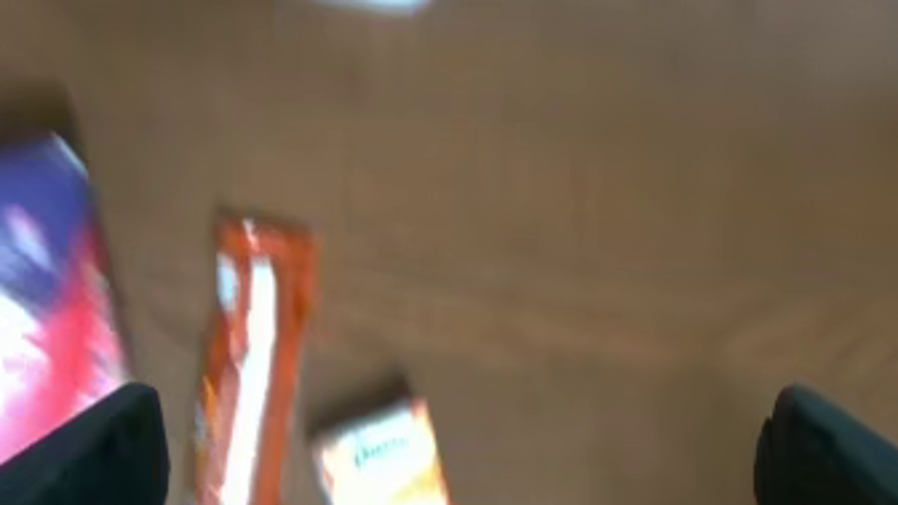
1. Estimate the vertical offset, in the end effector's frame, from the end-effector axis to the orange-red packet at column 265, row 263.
Go 150 millimeters down.
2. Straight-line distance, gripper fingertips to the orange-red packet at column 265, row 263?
The orange-red packet at column 265, row 263 is 302 millimeters away.
